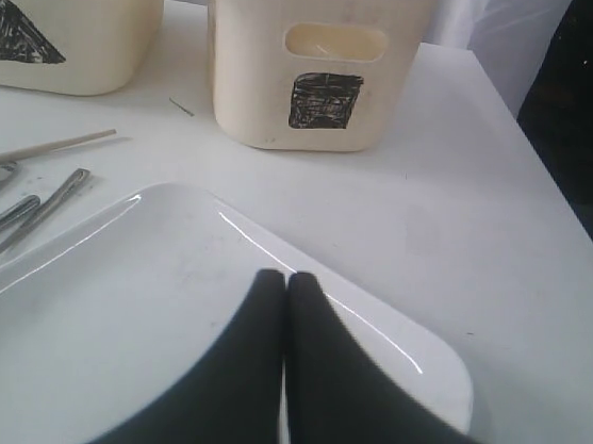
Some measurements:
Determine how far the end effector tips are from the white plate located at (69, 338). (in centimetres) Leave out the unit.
19.0
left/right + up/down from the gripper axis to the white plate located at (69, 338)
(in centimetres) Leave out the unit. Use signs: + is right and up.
[-10.8, -10.1]
